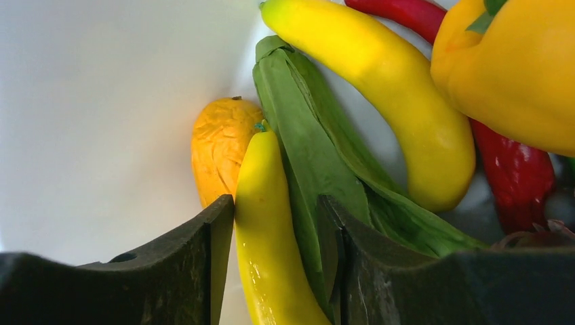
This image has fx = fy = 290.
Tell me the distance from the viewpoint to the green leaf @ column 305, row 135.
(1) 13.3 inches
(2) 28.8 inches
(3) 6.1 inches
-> (3) 6.1 inches
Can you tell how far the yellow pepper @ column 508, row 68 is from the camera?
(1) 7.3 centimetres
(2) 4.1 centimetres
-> (1) 7.3 centimetres
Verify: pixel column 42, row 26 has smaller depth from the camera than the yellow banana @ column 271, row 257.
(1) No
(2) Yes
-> (2) Yes
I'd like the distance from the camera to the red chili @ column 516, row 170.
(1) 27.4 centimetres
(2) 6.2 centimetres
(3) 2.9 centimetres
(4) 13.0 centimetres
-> (4) 13.0 centimetres
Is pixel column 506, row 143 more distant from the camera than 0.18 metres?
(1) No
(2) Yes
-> (1) No
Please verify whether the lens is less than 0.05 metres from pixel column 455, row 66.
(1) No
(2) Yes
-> (1) No
